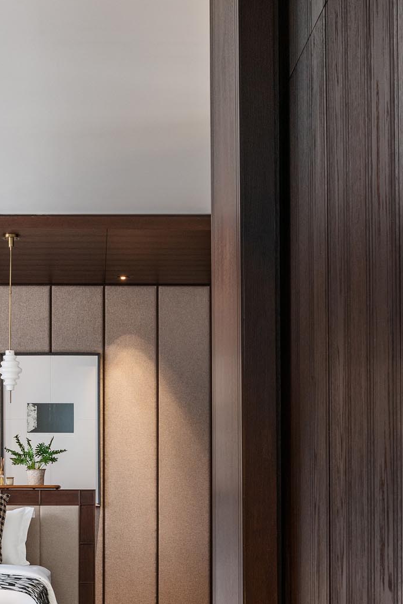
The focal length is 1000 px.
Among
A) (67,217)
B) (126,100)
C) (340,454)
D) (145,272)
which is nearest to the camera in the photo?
(340,454)

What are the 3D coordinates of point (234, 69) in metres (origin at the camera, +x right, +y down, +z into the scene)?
(0.07, -0.55, 2.54)

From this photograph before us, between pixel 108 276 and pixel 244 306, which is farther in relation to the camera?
pixel 108 276

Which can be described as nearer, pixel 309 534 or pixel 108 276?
pixel 309 534

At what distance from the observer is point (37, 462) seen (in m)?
7.43

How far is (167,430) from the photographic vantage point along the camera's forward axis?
7.83 metres

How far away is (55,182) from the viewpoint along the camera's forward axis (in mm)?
6039

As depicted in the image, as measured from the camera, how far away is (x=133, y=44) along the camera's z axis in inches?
169

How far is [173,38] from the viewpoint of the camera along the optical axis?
13.9 feet

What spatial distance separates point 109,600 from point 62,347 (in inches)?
79.8

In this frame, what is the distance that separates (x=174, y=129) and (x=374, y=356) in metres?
3.77

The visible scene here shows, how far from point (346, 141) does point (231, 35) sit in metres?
0.85

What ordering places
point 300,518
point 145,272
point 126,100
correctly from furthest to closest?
point 145,272
point 126,100
point 300,518

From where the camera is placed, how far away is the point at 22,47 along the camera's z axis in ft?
14.1

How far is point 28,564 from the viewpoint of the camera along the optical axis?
5940 mm

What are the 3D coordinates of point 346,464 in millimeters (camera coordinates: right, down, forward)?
(255, 287, 1759)

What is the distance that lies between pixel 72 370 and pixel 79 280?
0.71 m

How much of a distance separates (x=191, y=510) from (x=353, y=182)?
624 centimetres

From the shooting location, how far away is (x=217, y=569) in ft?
8.81

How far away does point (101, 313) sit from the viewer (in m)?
7.97

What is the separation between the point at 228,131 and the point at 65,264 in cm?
479

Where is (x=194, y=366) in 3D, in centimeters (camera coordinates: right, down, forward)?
(-6, 52, 794)

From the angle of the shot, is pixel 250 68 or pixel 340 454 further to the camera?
pixel 250 68
